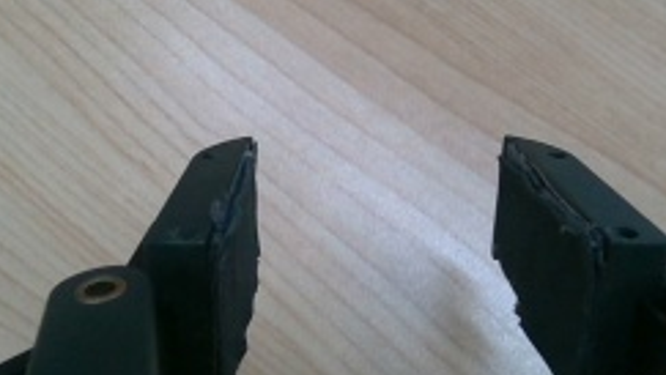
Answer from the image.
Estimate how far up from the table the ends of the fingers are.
~37 mm
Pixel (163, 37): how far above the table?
~0 mm
